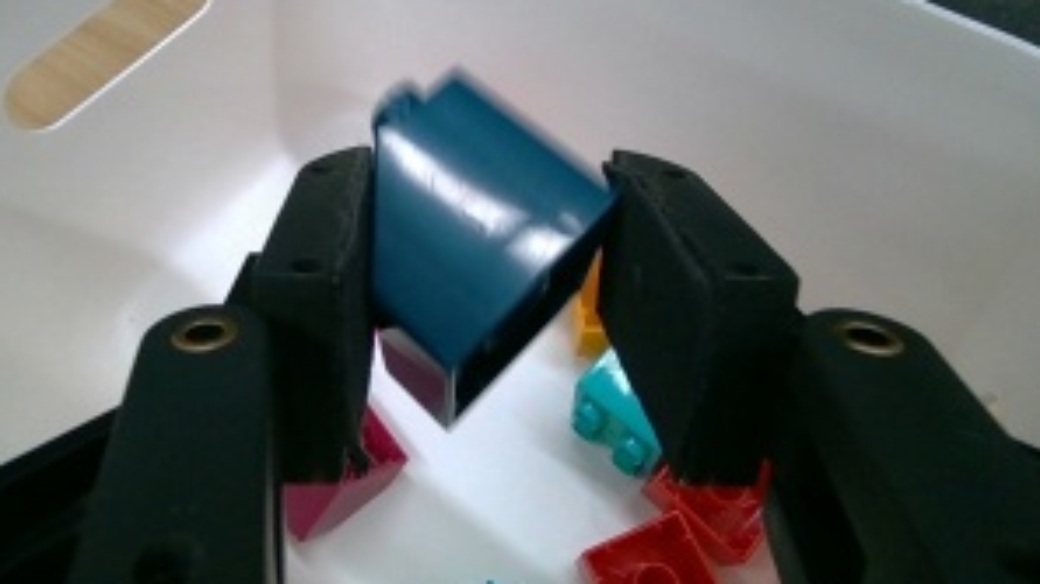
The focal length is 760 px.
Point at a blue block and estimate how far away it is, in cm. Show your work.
Position in the image: (488, 204)
Opposite edges: (386, 320), (528, 129)
Size in the image = sqrt((528 - 386)**2 + (320 - 129)**2) = 238 px
Real size ~ 3.2 cm
Distance = focal length * real size / size in the image = 760 * 3.2 / 238 = 10.2 cm
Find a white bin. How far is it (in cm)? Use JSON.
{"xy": [933, 162], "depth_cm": 17.6}
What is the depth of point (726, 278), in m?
0.07
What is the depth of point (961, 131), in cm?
16.7
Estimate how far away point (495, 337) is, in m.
0.09
